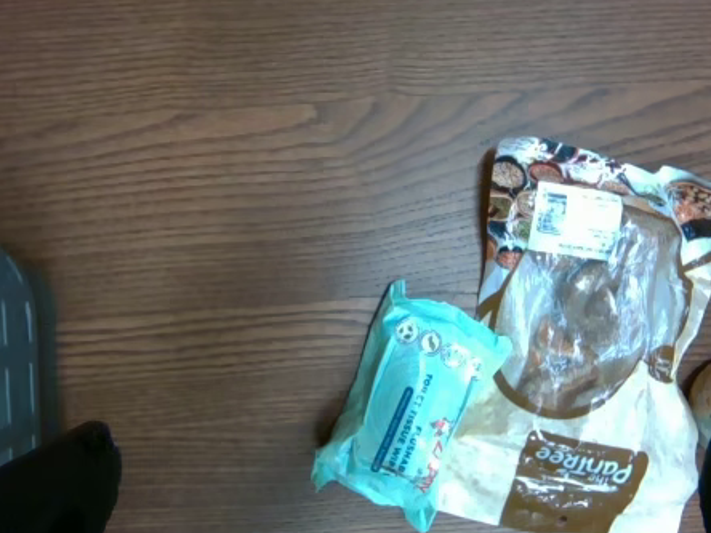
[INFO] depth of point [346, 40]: 0.328 metres.
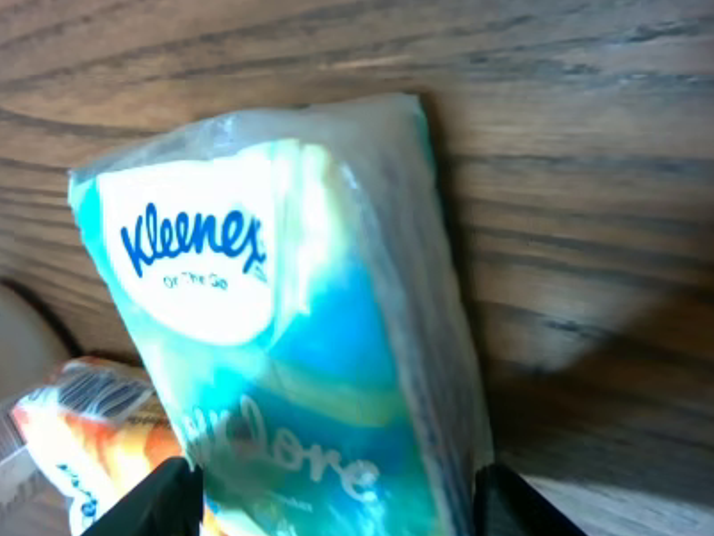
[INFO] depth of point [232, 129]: 0.073 metres.
